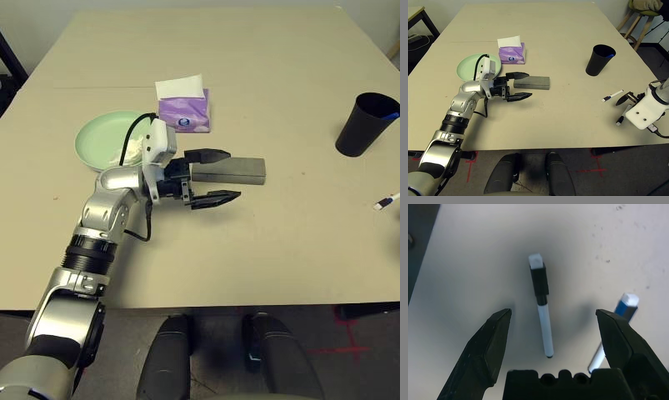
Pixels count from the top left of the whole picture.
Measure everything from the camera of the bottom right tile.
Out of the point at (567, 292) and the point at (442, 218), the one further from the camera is the point at (567, 292).
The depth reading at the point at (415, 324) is 149 millimeters.
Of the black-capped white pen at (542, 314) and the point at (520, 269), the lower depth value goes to the point at (520, 269).
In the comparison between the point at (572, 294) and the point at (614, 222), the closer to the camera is the point at (614, 222).
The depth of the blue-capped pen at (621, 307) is 150 millimeters.
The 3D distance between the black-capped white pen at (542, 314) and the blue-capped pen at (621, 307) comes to 75 millimeters.
